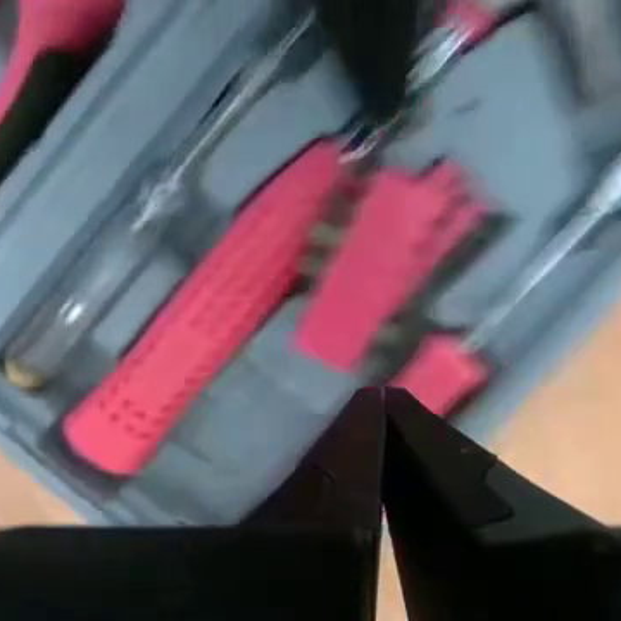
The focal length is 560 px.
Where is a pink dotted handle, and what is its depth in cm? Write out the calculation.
Location: (232, 292)
Edge pixels: (88, 461), (340, 165)
Apparent size = √((340 − 88)² + (461 − 165)²) = 389 px
Physical size ≈ 10.4 cm
Distance from the camera = focal length × physical size ÷ apparent size = 560 × 10.4 ÷ 389 = 15.0 cm
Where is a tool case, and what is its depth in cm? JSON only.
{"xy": [532, 144], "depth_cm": 14.5}
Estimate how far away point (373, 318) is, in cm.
15.0
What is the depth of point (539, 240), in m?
0.147
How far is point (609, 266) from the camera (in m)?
0.164
